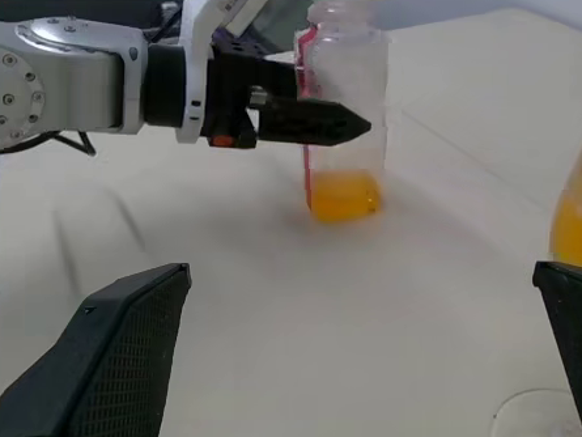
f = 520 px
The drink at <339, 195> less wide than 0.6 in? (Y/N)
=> N.
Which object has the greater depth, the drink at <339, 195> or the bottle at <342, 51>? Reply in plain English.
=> Of the drink at <339, 195> and the bottle at <342, 51>, the more remote from the camera is the drink.
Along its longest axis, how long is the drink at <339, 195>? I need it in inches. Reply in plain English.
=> The object referred to as the drink at <339, 195> is roughly 2.2 in long.
